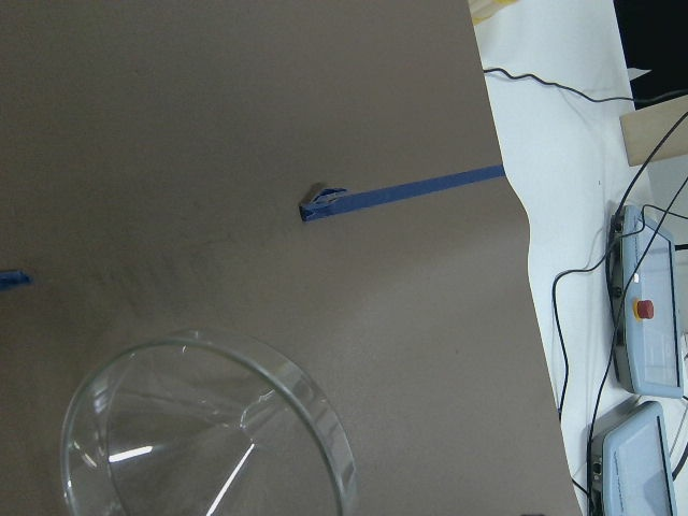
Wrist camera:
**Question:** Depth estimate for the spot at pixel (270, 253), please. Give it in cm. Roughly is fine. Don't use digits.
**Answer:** twenty-seven centimetres

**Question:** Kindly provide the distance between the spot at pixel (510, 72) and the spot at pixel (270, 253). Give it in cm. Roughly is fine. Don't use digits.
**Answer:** fifty-two centimetres

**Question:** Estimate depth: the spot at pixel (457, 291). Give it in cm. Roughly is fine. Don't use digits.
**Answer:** thirty-seven centimetres

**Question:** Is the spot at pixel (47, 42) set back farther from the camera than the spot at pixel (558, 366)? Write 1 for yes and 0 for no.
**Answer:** 0

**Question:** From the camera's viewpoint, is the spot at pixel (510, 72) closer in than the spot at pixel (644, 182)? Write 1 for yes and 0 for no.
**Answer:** 1

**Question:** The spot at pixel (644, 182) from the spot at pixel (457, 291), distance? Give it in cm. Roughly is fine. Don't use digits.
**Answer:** seventy-six centimetres

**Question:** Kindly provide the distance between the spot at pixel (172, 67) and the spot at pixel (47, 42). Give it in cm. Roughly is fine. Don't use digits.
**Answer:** five centimetres

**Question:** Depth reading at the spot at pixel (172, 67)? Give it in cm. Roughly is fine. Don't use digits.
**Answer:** twenty-four centimetres

